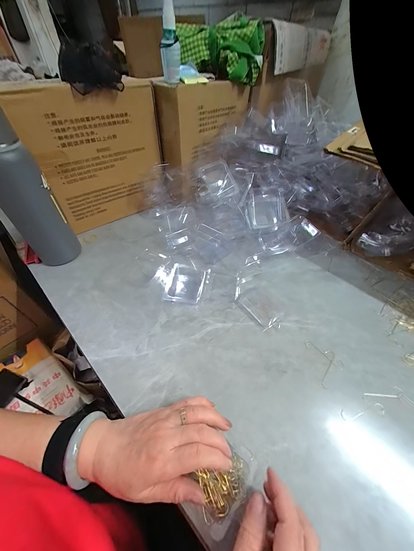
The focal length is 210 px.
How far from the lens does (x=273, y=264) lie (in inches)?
18.52

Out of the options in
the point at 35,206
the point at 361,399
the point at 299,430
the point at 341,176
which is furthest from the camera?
the point at 341,176

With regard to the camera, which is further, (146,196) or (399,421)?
(146,196)

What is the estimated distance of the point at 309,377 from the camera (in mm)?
310

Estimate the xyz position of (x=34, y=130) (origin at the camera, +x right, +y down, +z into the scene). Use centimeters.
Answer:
(-30.2, -25.5, 36.0)

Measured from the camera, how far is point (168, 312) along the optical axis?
1.228 ft

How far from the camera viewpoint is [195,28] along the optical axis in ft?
1.639

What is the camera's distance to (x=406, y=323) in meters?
0.382

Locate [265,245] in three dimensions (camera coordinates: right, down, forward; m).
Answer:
(0.142, -0.071, 0.492)

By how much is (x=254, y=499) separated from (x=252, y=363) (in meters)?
0.150

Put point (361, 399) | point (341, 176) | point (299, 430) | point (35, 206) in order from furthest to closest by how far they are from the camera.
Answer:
point (341, 176), point (35, 206), point (361, 399), point (299, 430)

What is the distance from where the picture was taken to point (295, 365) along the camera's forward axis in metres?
0.320

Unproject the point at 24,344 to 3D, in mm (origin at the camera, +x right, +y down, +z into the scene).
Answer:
(-548, 209, 617)

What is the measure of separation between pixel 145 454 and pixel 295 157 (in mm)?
654

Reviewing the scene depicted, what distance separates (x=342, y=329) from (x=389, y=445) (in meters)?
0.161

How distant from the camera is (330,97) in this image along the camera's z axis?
0.756 metres

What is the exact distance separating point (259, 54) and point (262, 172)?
260 millimetres

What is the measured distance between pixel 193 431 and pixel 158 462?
4.1 cm

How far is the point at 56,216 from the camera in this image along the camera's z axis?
0.407 m

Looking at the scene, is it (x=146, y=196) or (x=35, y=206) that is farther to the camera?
(x=146, y=196)

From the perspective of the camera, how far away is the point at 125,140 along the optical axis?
1.518ft

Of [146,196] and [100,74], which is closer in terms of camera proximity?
[100,74]

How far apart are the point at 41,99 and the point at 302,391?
62.8 cm
